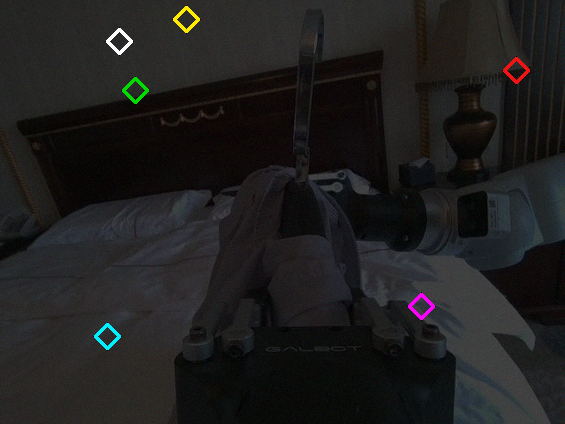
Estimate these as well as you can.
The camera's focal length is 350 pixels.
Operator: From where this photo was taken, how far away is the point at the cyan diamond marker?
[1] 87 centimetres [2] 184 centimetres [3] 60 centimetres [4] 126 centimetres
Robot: 1
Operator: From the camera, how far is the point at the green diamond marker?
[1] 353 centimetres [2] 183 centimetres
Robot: 2
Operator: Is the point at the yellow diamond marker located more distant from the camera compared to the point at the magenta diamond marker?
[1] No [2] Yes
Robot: 2
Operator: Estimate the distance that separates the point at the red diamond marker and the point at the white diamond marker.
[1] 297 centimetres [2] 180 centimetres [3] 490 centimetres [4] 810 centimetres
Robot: 2
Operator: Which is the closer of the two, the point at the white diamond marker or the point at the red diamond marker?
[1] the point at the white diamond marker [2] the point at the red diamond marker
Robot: 2
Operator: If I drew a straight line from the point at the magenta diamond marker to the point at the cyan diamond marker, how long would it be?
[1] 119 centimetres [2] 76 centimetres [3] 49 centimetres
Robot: 2
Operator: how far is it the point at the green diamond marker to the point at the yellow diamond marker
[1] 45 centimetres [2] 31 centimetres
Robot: 1
